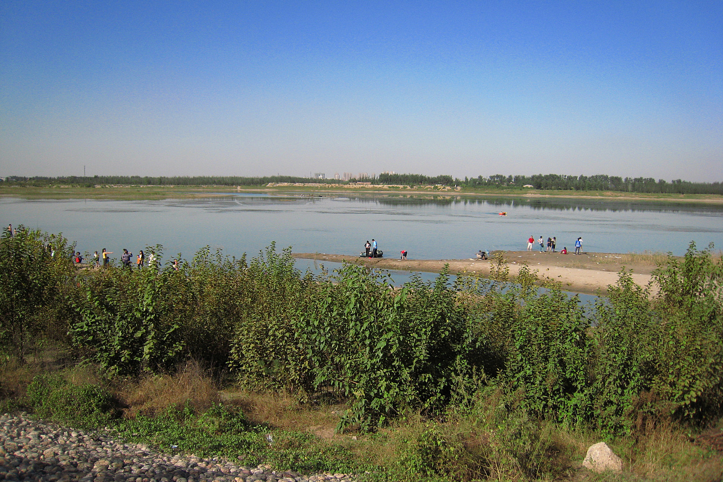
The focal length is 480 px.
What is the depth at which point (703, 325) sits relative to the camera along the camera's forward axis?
8.53 metres

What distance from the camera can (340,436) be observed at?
9.33 metres

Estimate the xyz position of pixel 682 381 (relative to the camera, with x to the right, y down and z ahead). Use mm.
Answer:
(5563, 2429, 8258)

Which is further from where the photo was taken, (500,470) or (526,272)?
(526,272)

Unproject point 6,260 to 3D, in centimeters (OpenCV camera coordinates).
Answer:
(-914, 50, 1225)

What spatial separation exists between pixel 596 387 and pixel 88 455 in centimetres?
899

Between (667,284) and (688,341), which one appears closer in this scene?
(688,341)

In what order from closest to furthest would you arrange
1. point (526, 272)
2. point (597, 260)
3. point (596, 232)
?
point (526, 272)
point (597, 260)
point (596, 232)

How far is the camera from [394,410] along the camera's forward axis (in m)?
9.32

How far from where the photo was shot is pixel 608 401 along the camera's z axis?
9172mm

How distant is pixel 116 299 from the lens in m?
11.8

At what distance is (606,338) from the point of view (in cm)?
930

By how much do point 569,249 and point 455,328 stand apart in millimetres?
43834

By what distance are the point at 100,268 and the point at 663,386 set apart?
15.5 metres

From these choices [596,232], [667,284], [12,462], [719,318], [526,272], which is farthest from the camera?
[596,232]

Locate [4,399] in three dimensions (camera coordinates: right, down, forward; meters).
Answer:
(-7.18, 3.18, 9.58)

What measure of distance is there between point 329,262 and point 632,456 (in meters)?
33.1

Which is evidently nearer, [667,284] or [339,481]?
[339,481]

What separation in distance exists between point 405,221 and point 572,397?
229ft

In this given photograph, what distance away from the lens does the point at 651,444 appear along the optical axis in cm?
838

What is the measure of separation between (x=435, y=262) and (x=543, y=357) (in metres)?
30.9

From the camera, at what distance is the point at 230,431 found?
9008 mm

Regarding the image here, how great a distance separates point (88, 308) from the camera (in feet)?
38.5
